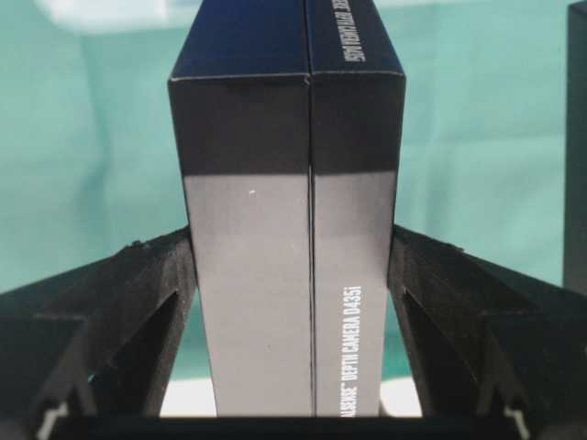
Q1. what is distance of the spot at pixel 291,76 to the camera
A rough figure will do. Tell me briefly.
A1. Somewhere near 5 inches.

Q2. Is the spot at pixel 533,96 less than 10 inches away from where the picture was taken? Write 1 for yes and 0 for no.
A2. 0

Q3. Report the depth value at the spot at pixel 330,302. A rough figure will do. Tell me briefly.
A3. Approximately 6 inches.

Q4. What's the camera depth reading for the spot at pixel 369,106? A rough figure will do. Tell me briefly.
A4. 5 inches, roughly.

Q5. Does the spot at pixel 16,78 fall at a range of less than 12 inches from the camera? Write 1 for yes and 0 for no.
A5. 0

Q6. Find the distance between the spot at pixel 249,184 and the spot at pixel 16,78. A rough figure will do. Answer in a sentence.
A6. I get 14 inches.

